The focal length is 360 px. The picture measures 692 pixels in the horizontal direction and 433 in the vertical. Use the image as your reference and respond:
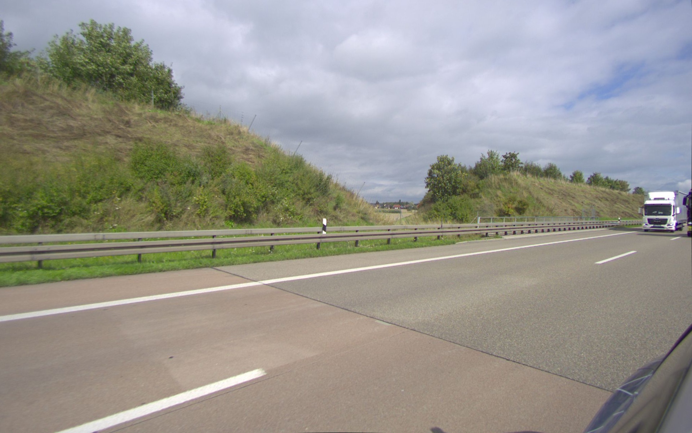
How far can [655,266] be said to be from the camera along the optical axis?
10.5m

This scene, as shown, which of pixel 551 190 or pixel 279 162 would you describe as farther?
pixel 551 190

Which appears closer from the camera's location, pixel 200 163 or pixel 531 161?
pixel 200 163

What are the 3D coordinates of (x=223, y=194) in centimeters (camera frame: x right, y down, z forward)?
(-514, -75, 1558)

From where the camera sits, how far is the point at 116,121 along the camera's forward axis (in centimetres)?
1860

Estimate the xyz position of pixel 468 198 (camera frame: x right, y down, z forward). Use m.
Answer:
(17.93, -1.82, 50.38)

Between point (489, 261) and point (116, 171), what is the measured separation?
44.3 ft

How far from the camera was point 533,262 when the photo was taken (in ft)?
36.2

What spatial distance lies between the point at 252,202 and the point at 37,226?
7283 mm

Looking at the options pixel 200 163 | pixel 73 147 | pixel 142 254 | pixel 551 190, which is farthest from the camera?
pixel 551 190

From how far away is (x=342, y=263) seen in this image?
34.9 feet

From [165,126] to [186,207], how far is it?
334 inches

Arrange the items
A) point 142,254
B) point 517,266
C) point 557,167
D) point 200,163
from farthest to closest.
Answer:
point 557,167, point 200,163, point 517,266, point 142,254

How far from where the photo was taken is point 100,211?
1252 centimetres

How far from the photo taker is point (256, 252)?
1218 cm

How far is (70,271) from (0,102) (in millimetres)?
13365

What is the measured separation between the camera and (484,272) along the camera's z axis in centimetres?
914

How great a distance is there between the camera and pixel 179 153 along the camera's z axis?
16.1m

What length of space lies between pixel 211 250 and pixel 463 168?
5436 centimetres

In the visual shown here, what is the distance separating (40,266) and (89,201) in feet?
12.3

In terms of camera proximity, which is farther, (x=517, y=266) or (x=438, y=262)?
(x=438, y=262)

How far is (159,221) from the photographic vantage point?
537 inches

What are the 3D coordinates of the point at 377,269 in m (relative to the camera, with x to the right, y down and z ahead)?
(0.95, 1.46, 9.50)
